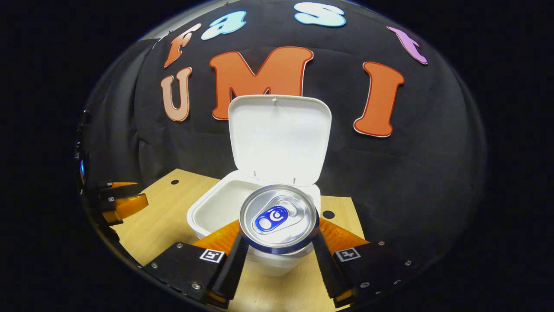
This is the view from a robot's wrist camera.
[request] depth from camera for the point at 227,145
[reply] 0.539 metres
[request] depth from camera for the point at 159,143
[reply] 0.655 metres
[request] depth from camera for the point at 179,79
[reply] 0.404 metres
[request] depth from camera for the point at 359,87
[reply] 0.299 metres
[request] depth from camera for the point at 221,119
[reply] 0.469 metres
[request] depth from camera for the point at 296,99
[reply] 0.198 metres
